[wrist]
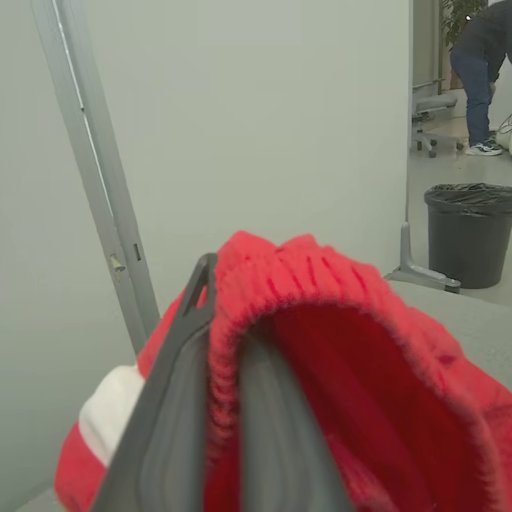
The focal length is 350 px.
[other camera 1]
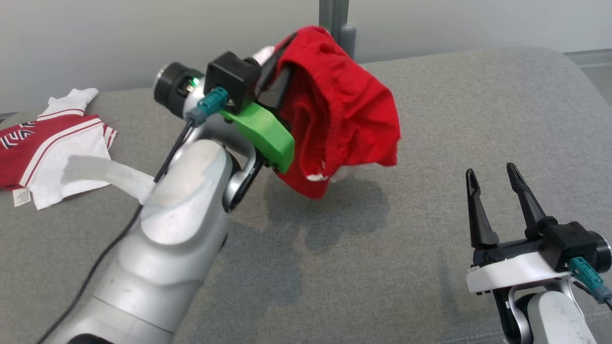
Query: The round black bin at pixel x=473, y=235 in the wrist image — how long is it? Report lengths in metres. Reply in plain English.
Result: In the real world, the longest dimension of the round black bin at pixel x=473, y=235 in the wrist image is about 0.364 m.
